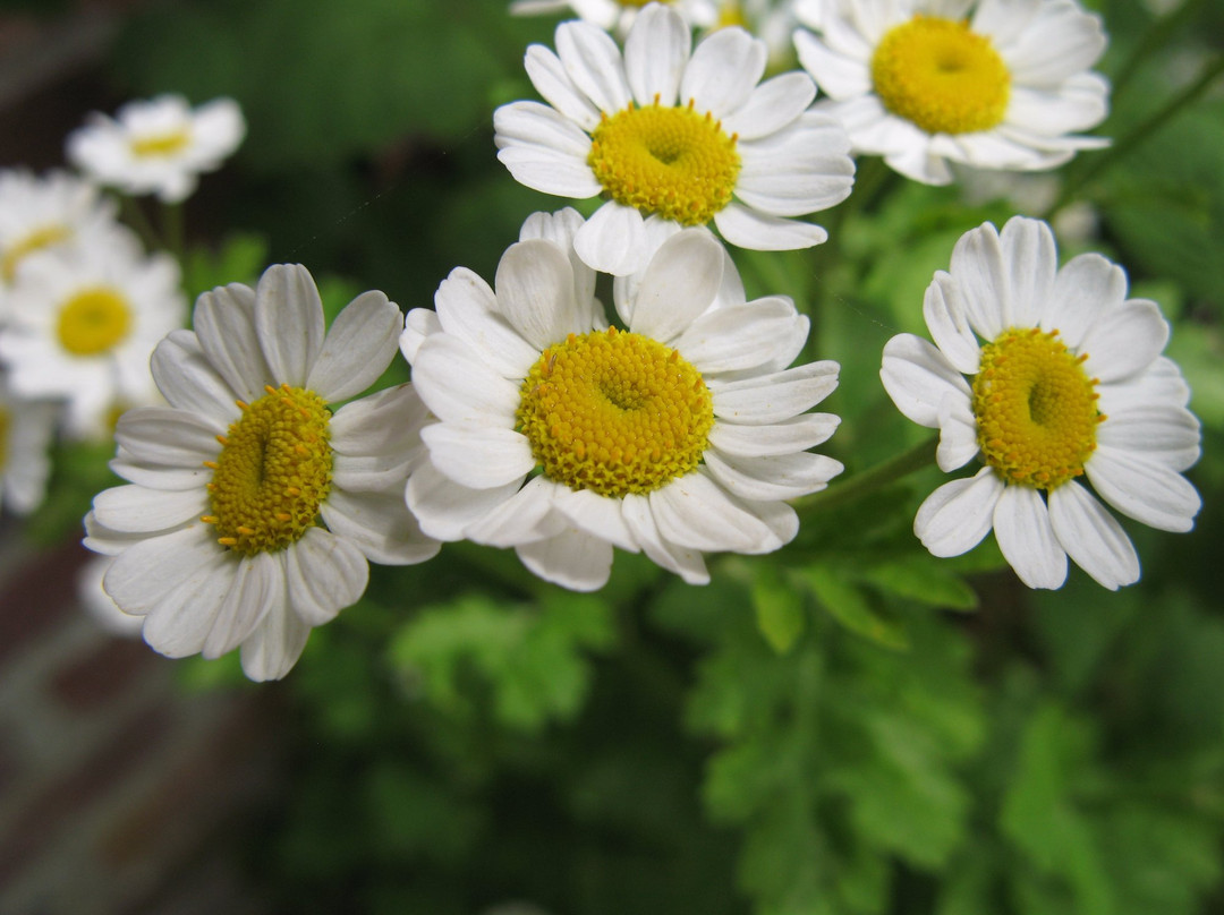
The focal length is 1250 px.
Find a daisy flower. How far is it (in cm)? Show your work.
Position in the image: (613, 411)
Opposite edges: (415, 385), (834, 426)
Apparent size = sqrt((834 - 415)**2 + (426 - 385)**2) = 421 px
Physical size ~ 2.2 cm
Depth = focal length * physical size / apparent size = 1250 * 2.2 / 421 = 6.5 cm
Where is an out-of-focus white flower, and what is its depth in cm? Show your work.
Position in the image: (158, 145)
Opposite edges: (69, 159), (245, 131)
Apparent size = sqrt((245 - 69)**2 + (159 - 131)**2) = 178 px
Physical size ~ 1.7 cm
Depth = focal length * physical size / apparent size = 1250 * 1.7 / 178 = 11.9 cm
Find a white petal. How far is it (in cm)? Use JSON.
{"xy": [773, 475], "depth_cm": 6.3}
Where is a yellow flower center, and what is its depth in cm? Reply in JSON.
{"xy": [614, 413], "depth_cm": 6.4}
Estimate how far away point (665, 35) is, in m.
0.073
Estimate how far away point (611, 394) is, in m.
0.065
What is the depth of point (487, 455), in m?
0.061
